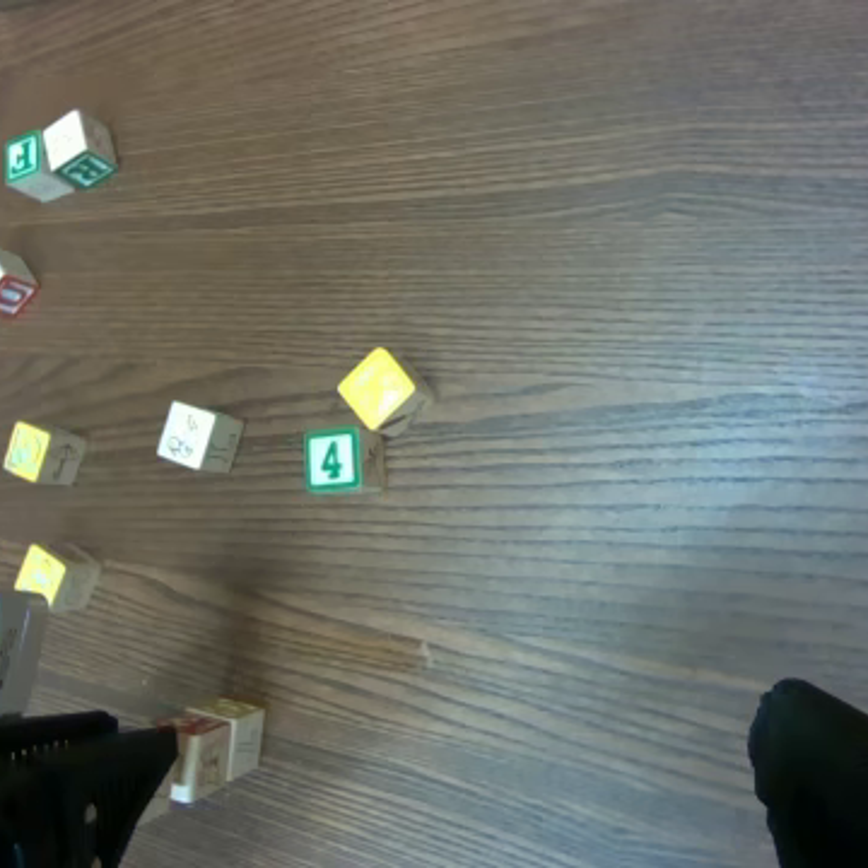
Which object has the larger distance to the gripper's fingertips, the white turtle-pictured cube seen at (198, 444) or the yellow cube seen at (59, 575)? Answer: The yellow cube
Is the straight-line distance from the robot's fingertips to the yellow-faced cube seen at (384, 394) at most 500 millimetres? Answer: Yes
